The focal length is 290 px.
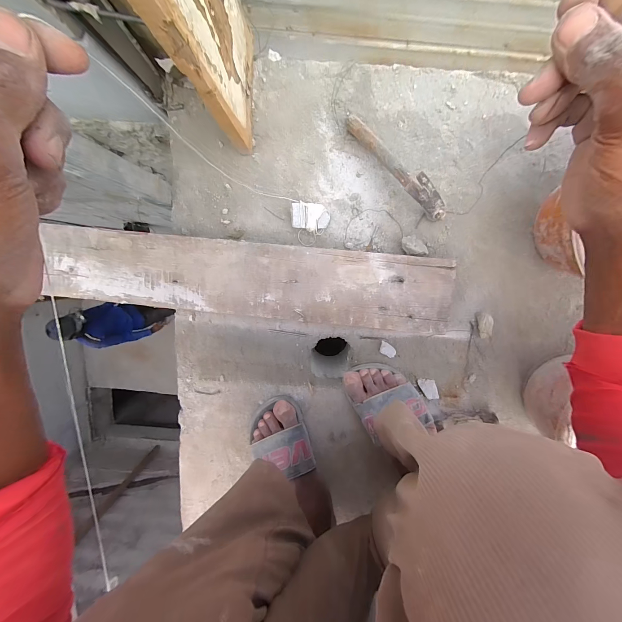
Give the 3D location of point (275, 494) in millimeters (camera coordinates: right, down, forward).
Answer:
(-48, 248, 391)

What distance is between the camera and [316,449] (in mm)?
548

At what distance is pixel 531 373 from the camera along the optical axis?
0.510 metres

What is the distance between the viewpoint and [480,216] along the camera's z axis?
1.557ft

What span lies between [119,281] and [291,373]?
324mm

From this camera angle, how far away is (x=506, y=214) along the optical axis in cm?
47.2

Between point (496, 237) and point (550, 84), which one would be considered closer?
point (550, 84)

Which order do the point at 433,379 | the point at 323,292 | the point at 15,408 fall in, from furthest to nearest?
the point at 433,379
the point at 323,292
the point at 15,408

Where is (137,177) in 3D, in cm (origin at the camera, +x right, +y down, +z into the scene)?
(-24.6, -18.9, 40.9)

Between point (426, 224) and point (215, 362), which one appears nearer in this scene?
point (426, 224)

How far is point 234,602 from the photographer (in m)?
0.191

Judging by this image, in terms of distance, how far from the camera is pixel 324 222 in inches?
18.78

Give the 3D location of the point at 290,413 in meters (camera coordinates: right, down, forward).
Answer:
(-0.037, 0.184, 0.515)

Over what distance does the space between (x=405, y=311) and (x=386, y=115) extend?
0.314 m

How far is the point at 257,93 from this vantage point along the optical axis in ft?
1.529

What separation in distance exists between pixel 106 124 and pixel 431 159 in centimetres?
61.6

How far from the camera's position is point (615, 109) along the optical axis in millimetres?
150

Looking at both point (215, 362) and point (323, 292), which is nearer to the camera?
point (323, 292)

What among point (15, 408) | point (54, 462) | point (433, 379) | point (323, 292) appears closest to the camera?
point (15, 408)

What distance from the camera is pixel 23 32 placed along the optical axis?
0.126 m

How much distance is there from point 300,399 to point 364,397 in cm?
12.0

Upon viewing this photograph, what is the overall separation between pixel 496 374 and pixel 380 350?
21.2 cm

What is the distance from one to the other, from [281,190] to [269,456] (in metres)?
0.459
